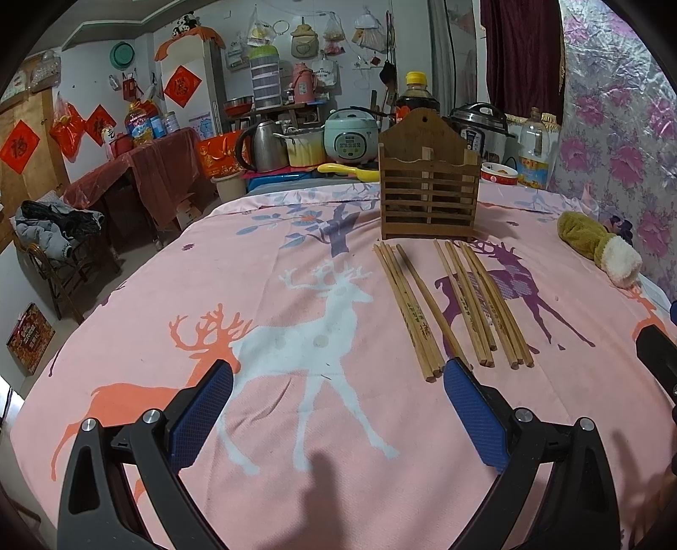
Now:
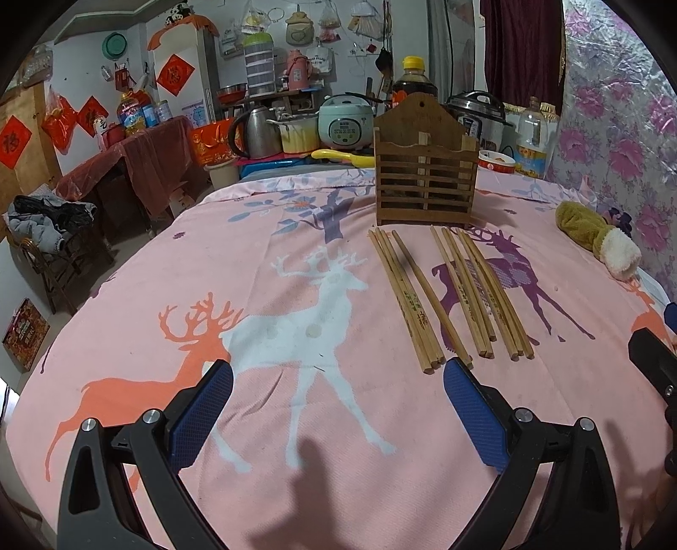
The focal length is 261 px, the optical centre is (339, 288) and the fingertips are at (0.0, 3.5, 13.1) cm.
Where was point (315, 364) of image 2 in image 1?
[321, 372]
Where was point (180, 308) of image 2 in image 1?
[191, 318]
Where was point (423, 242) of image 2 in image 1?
[426, 255]
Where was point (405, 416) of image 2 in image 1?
[407, 421]
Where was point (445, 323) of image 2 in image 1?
[447, 333]
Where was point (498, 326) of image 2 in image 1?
[498, 336]
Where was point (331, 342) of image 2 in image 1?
[337, 352]
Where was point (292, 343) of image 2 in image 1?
[299, 353]
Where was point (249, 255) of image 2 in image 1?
[257, 267]
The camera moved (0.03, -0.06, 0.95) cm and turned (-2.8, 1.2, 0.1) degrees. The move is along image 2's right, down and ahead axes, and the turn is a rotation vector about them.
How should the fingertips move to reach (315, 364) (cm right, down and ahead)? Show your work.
Same point in image 1: (321, 372)
Lens distortion: small
Corrected for the turn = (321, 372) rotated by (2.8, -1.2, -0.1) degrees = (316, 358)
Parallax in y = 358 − 364 = -6 px, too small to triangulate
Estimated depth ≈ 17.9 cm
Right of the camera ≈ -1.8 cm
Down from the camera ≈ 5.4 cm
Offset = (right, down, depth) − fingertips = (-1.8, 5.4, 17.9) − (0.0, 3.5, 13.1) = (-1.8, 1.9, 4.8) cm
Would the fingertips close on that exact spot? no
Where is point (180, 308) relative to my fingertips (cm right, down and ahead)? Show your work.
Same point in image 1: (191, 318)
Lens distortion: too large to triangulate
Estimated depth ≈ 22.9 cm
Right of the camera ≈ -16.2 cm
Down from the camera ≈ 2.1 cm
Offset = (right, down, depth) − fingertips = (-16.2, 2.1, 22.9) − (0.0, 3.5, 13.1) = (-16.2, -1.4, 9.8) cm
Would the fingertips close on that exact spot? no
